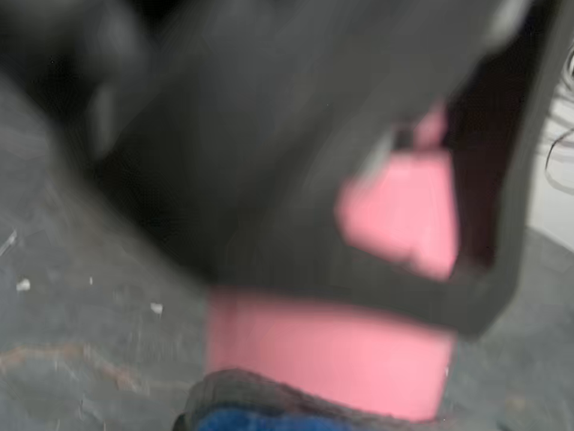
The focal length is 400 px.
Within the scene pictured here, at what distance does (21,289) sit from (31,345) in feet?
0.16

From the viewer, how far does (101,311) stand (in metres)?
0.33

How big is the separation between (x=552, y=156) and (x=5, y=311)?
0.82 m

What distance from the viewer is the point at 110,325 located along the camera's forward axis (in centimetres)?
33.0

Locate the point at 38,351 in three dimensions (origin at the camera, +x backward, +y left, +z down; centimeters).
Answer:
(-28.9, 19.7, 10.1)

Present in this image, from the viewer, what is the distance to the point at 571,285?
2.394ft

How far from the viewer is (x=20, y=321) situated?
29.4 cm

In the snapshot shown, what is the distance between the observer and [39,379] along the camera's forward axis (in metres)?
0.28

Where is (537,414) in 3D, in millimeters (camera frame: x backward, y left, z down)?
(-514, -265, 202)

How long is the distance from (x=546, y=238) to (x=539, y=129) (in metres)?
0.83

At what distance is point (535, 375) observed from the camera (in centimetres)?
55.3

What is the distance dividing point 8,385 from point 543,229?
86.7cm

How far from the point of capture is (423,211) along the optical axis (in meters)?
0.08

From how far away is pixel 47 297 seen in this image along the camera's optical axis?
31.6 centimetres
